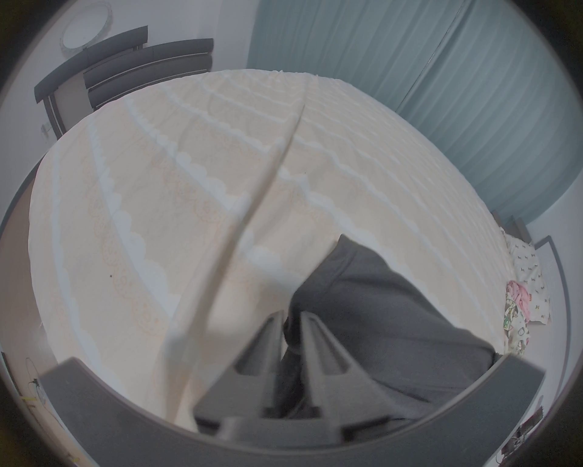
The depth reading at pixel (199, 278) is 89 millimeters.
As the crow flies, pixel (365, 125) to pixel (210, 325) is 463 millimeters.
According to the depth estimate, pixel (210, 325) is 80 millimeters from the camera.
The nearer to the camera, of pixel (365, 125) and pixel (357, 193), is pixel (357, 193).
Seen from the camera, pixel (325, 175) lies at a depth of 169 millimeters.
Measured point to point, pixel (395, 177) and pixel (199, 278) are 295 millimeters apart.
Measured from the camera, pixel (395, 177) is 223 millimeters away.
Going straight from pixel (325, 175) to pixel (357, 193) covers 43 millimeters.
